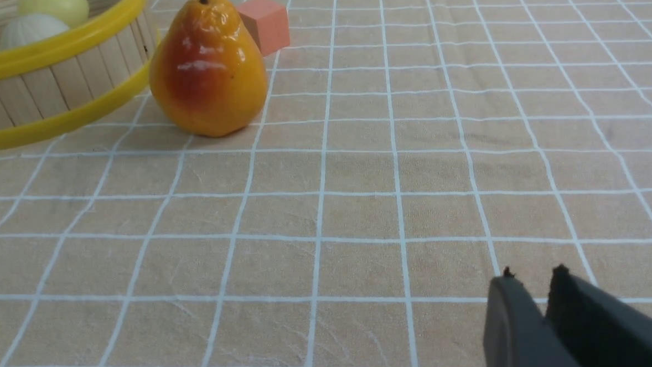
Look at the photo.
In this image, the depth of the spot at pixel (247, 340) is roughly 24 centimeters.
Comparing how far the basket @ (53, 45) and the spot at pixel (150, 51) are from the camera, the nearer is the basket @ (53, 45).
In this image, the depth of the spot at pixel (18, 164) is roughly 35 centimeters.
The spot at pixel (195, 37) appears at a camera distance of 32 centimeters.
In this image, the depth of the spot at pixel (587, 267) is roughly 26 centimeters.
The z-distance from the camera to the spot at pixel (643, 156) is 32 centimeters.
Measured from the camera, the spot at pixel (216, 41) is 32 centimeters away.
